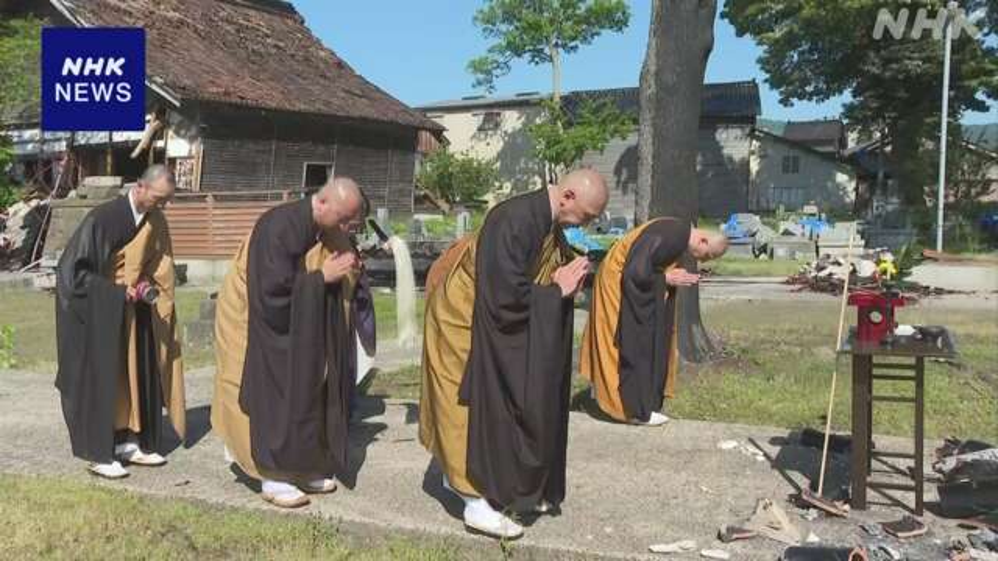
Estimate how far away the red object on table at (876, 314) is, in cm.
471.5
